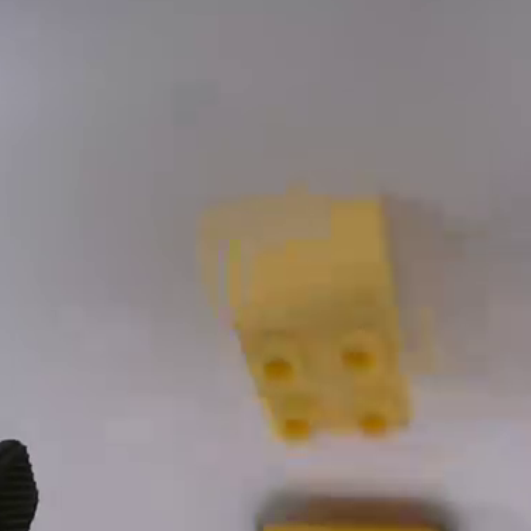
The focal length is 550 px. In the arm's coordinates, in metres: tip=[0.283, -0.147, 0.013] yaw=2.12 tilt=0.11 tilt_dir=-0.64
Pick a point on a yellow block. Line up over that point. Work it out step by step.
Yellow block: pixel (320, 319)
Going straight down, the gripper lands at: (311, 385)
Offset right in the picture ≈ 0.001 m
Offset up in the picture ≈ 0.016 m
Picture right, in the arm's axes = (cos(yaw), sin(yaw)) = (cos(2.12), sin(2.12)) = (-0.522, 0.853)
Picture up, in the arm's axes = (-sin(yaw), cos(yaw)) = (-0.853, -0.522)
Move = offset right × picture right + offset up × picture up = 0.001 × (-0.522, 0.853) + 0.016 × (-0.853, -0.522) = (-0.014, -0.007) m
New position = tip + move = (0.283, -0.147) + (-0.014, -0.007) = (0.269, -0.154) m
Distance to move = √((-0.014)² + (-0.007)²) = 0.016 m
Lined up already (within 0.02 m)? 0.016 < 0.02, so yes
